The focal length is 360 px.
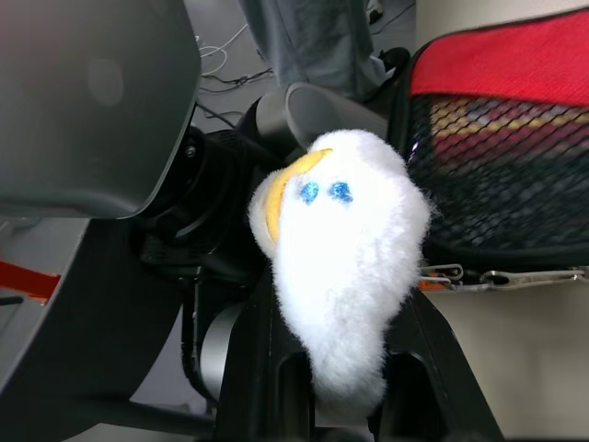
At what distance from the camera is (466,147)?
0.441ft

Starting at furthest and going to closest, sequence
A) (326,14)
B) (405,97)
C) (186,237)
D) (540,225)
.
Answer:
1. (326,14)
2. (186,237)
3. (405,97)
4. (540,225)

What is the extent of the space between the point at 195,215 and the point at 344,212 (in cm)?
17.3

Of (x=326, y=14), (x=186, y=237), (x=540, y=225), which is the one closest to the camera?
(x=540, y=225)

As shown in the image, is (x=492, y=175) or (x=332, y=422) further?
(x=492, y=175)

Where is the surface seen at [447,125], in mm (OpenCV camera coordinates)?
(62, -37, 141)

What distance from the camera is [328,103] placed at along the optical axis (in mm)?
354

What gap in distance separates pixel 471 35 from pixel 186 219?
174 millimetres

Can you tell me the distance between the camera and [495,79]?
0.460ft

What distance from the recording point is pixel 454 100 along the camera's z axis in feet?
0.477

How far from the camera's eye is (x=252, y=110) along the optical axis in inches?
13.28

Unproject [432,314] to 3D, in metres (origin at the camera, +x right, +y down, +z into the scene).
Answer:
(0.026, 0.017, 0.067)

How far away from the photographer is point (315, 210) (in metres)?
0.063

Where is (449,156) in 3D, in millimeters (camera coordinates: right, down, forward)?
(60, -24, 135)

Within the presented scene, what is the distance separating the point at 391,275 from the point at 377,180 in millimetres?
17

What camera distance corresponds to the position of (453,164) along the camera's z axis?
5.23 inches

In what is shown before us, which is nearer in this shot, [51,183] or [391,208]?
[391,208]

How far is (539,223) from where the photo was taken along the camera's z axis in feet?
0.363

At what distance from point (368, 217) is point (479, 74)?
11.9 centimetres

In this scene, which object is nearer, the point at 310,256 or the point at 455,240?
the point at 310,256

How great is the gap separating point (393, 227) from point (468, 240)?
7.0 cm

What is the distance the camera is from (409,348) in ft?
0.198

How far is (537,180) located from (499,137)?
0.022 metres
